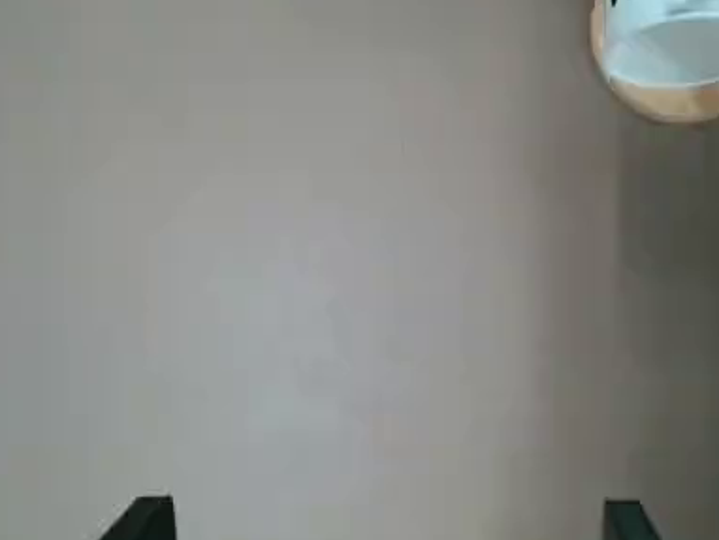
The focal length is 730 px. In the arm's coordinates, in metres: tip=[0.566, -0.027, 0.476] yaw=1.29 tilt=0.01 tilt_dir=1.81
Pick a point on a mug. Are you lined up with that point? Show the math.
Mug: at (686, 23)
Spot straight below the gripper: (426, 266)
Offset right in the picture ≈ 0.150 m
Offset up in the picture ≈ 0.158 m
Picture right, in the arm's axes = (cos(yaw), sin(yaw)) = (cos(1.29), sin(1.29)) = (0.277, 0.961)
Picture up, in the arm's axes = (-sin(yaw), cos(yaw)) = (-0.961, 0.277)
Move = offset right × picture right + offset up × picture up = 0.150 × (0.277, 0.961) + 0.158 × (-0.961, 0.277) = (-0.110, 0.188) m
Goal = tip + move = (0.566, -0.027) + (-0.110, 0.188) = (0.456, 0.161) m
Length of the move = √((-0.110)² + 0.188²) = 0.218 m
Lined up (within 0.02 m)? 0.218 ≥ 0.02, so no
